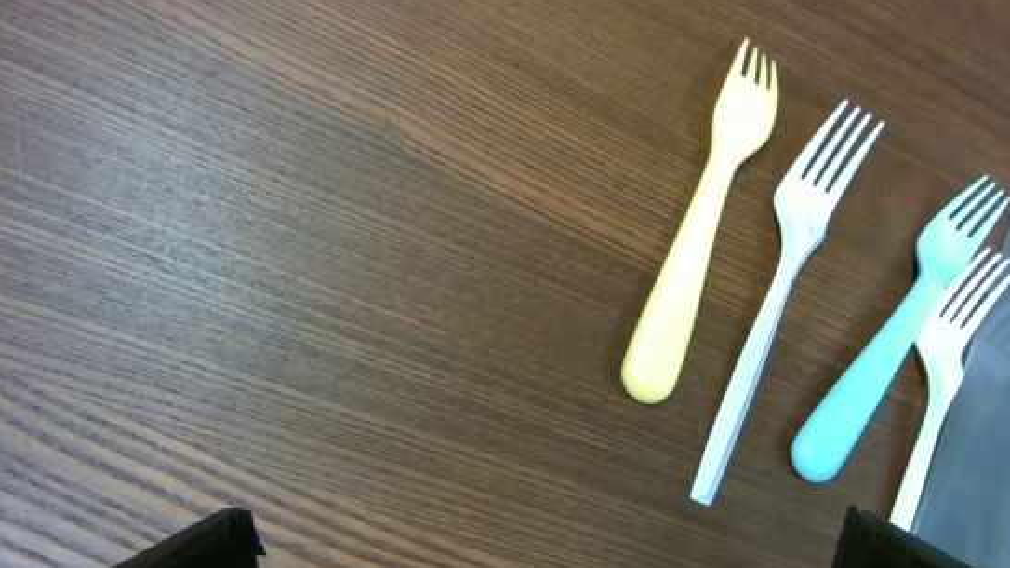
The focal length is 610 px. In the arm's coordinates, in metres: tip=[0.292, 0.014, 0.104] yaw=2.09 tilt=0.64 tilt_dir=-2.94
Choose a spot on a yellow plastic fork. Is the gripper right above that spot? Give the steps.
Yellow plastic fork: pixel (744, 110)
Where the gripper would land: (468, 471)
Gap right in the image ≈ 0.107 m
Gap up in the image ≈ 0.143 m
Image right, in the arm's axes = (cos(yaw), sin(yaw)) = (cos(2.09), sin(2.09)) = (-0.496, 0.868)
Image up, in the arm's axes = (-sin(yaw), cos(yaw)) = (-0.868, -0.496)
Move = gap right · image right + gap up · image up = 0.107 · (-0.496, 0.868) + 0.143 · (-0.868, -0.496) = (-0.177, 0.022) m
New position = tip + move = (0.292, 0.014) + (-0.177, 0.022) = (0.115, 0.036) m
Distance to move = √((-0.177)² + 0.022²) = 0.178 m
Lined up (within 0.02 m)? 0.178 ≥ 0.02, so no
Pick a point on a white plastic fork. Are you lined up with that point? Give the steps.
White plastic fork: pixel (971, 295)
Where the gripper would land: (468, 471)
Gap right in the image ≈ 0.222 m
Gap up in the image ≈ 0.074 m
Image right, in the arm's axes = (cos(yaw), sin(yaw)) = (cos(2.09), sin(2.09)) = (-0.496, 0.868)
Image up, in the arm's axes = (-sin(yaw), cos(yaw)) = (-0.868, -0.496)
Move = gap right · image right + gap up · image up = 0.222 · (-0.496, 0.868) + 0.074 · (-0.868, -0.496) = (-0.174, 0.156) m
New position = tip + move = (0.292, 0.014) + (-0.174, 0.156) = (0.118, 0.170) m
Distance to move = √((-0.174)² + 0.156²) = 0.234 m
Lined up (within 0.02 m)? 0.234 ≥ 0.02, so no
